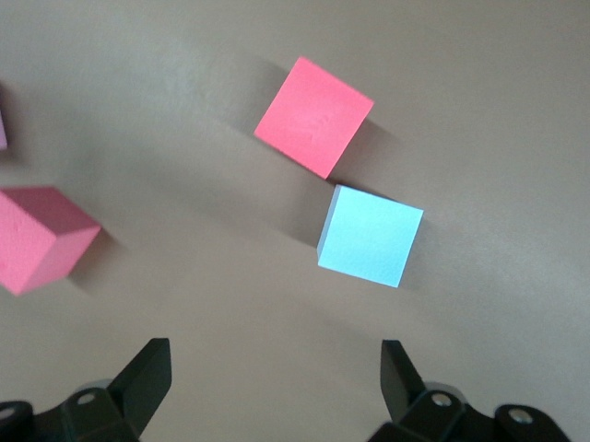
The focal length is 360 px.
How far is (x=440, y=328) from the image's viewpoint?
1.055 ft

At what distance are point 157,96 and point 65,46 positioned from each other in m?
0.089

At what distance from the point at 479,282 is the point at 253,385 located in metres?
0.229

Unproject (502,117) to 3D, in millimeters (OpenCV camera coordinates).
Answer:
(170, -90, 295)

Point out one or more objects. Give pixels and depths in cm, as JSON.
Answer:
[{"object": "red block", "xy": [313, 116], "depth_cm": 24.5}, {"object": "loose light blue block", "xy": [371, 236], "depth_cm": 25.3}]

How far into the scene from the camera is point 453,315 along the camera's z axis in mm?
319

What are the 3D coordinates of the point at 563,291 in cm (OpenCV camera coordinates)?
(23.4, 5.8, 31.1)

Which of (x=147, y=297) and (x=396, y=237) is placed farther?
(x=147, y=297)

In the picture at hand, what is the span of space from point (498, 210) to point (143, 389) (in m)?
0.298

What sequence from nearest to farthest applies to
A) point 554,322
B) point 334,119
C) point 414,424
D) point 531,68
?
point 414,424 < point 334,119 < point 531,68 < point 554,322

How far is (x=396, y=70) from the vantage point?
0.965 ft

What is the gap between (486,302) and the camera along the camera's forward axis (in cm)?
31.6

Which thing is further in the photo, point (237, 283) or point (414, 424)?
point (237, 283)

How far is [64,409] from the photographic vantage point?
0.100 m

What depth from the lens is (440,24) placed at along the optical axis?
0.288m

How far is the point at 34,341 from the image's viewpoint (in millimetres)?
345

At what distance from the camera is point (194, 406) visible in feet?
1.134

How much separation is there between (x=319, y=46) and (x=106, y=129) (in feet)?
0.651
